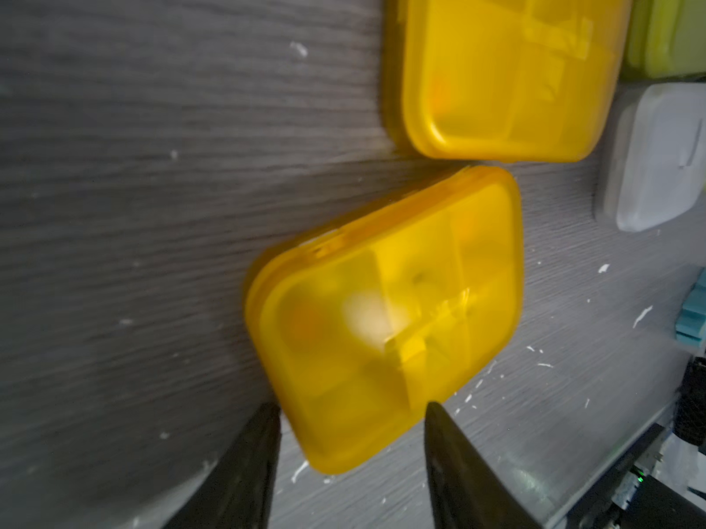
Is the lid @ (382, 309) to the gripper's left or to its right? right
